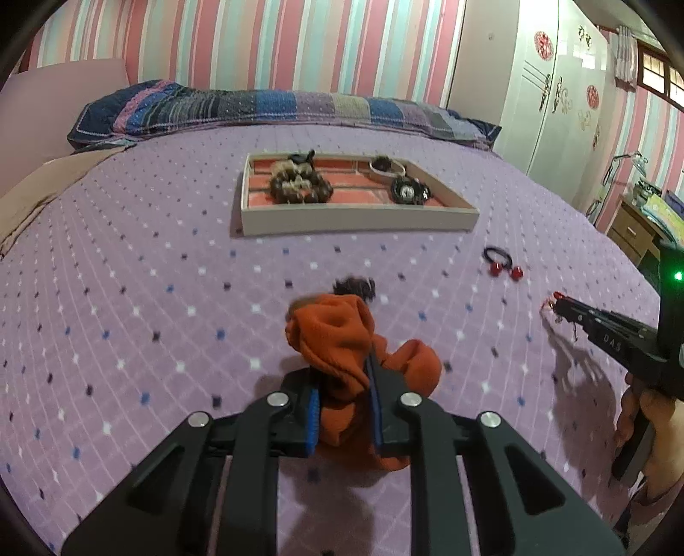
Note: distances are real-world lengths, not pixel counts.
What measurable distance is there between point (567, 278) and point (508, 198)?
13.51 inches

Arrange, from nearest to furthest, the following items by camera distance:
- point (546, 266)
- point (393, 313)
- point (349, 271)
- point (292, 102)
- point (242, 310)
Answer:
point (242, 310)
point (393, 313)
point (349, 271)
point (546, 266)
point (292, 102)

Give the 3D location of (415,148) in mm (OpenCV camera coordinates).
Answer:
(252, -458, 806)

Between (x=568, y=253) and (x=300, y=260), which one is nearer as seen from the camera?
(x=300, y=260)

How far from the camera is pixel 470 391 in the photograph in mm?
162

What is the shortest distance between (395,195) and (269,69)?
4.948 feet

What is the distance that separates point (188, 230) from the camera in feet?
0.893

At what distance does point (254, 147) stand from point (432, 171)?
0.455m

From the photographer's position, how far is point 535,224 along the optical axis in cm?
47.3

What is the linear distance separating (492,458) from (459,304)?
0.662 ft

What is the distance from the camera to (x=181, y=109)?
0.773 metres

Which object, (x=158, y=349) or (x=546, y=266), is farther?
(x=546, y=266)

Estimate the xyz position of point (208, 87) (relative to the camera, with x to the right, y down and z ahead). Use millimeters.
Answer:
(-837, -1204, 1158)

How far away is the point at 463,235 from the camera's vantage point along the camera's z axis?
352 mm

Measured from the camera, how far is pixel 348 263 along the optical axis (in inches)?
10.24

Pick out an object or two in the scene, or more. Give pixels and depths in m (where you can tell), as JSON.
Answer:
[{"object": "orange scrunchie", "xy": [338, 342], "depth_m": 0.092}, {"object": "white jewelry tray", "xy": [355, 220], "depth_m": 0.301}, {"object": "striped pillow", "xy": [278, 107], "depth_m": 0.880}, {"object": "white wardrobe", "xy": [556, 86]}]

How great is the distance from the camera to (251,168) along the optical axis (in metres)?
0.436

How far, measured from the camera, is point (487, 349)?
194 millimetres
